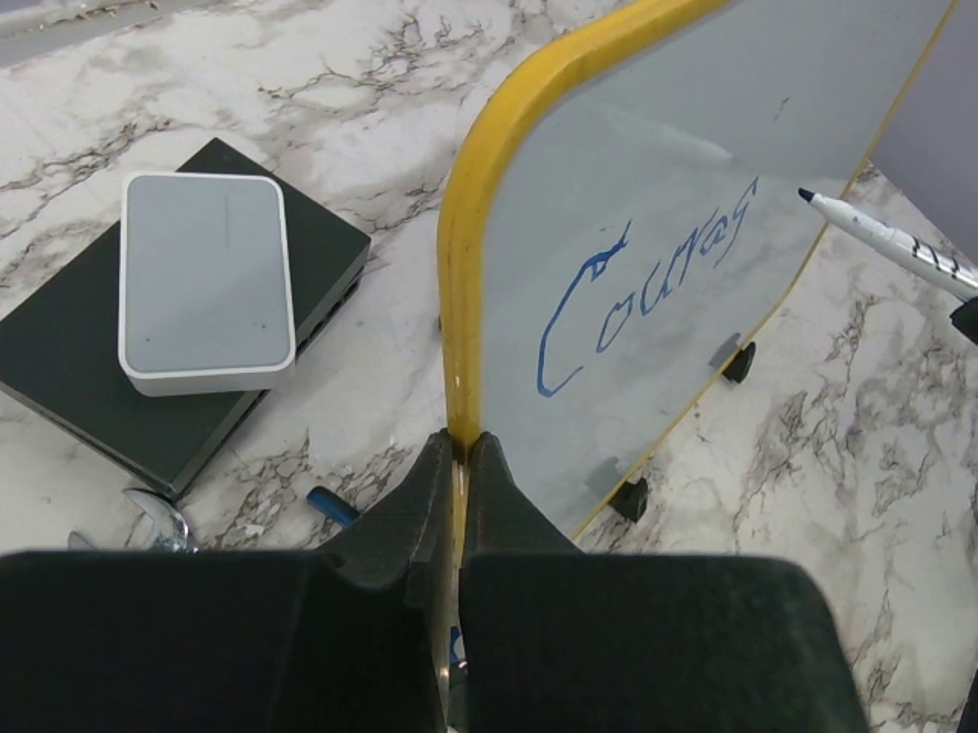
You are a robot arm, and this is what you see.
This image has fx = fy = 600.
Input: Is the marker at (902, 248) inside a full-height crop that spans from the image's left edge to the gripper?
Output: No
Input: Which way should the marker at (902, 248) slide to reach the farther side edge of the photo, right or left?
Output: Left
